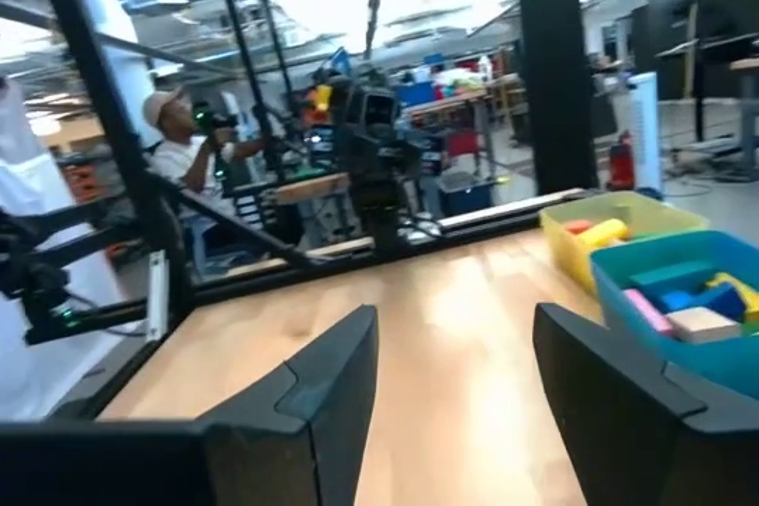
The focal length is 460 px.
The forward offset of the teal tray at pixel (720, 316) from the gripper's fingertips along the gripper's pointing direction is 19.3 cm.
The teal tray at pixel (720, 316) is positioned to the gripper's right.
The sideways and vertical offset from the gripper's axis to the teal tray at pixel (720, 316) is 21.4 cm right and 10.3 cm down.
